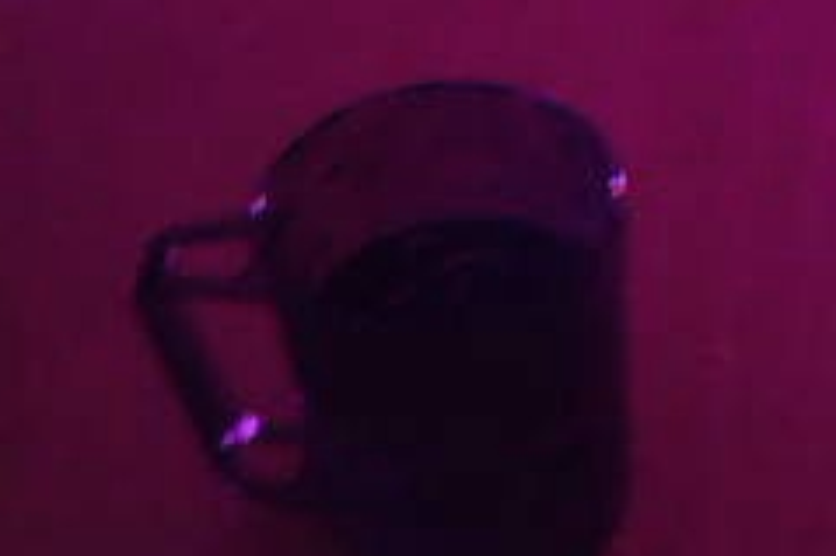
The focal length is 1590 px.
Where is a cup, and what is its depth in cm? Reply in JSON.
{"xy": [435, 232], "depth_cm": 37.5}
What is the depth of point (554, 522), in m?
0.361
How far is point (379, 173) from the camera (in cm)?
36.7
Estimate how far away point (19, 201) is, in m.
0.492
